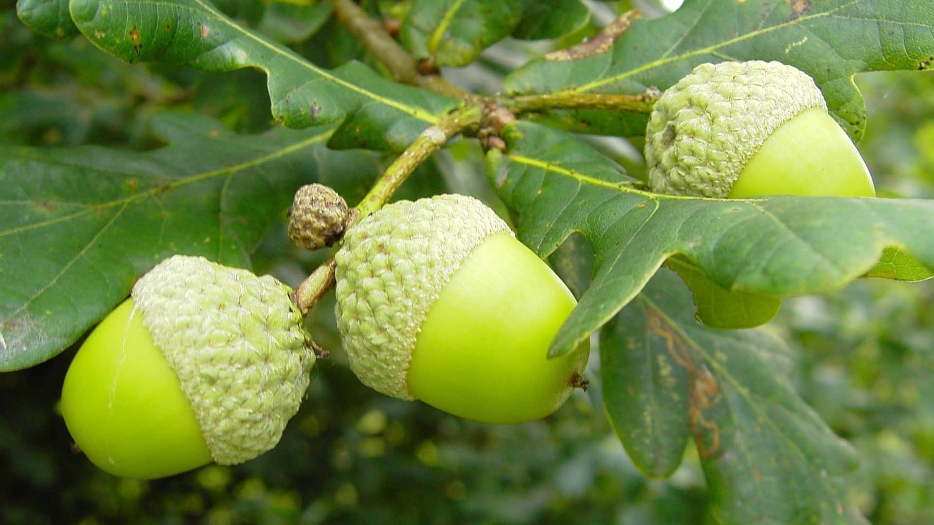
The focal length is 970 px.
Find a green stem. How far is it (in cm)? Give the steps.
Position in the image: (388, 190)
Endpoints: (297, 302), (469, 106)
Size in the image = √((469 - 297)² + (302 - 106)²) = 261 px
True size ≈ 2.3 cm
Depth = focal length · true size / size in the image = 970 · 2.3 / 261 = 8.5 cm
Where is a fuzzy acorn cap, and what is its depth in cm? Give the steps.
Position in the image: (228, 350)
Endpoints: (177, 255), (277, 442)
Size in the image = √((277 - 177)² + (442 - 255)²) = 212 px
True size ≈ 1.6 cm
Depth = focal length · true size / size in the image = 970 · 1.6 / 212 = 7.3 cm
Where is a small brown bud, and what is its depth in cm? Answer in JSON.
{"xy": [317, 217], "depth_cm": 8.0}
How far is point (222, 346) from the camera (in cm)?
7.3
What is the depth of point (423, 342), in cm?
7.5
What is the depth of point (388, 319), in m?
0.075
